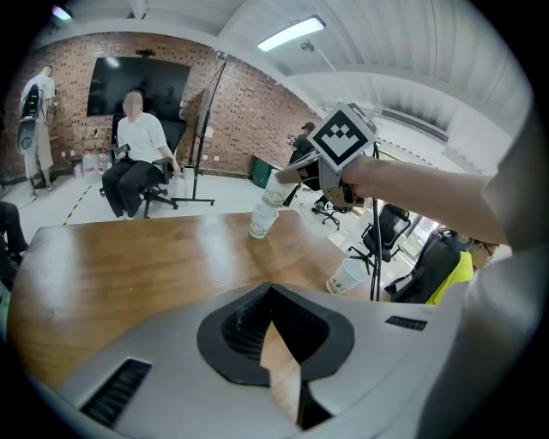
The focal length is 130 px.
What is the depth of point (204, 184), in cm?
210.1
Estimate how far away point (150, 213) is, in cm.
111.5
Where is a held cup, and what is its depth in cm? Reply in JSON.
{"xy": [274, 192], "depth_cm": 29.4}
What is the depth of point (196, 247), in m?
0.278
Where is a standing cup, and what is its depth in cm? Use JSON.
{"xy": [260, 221], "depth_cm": 36.1}
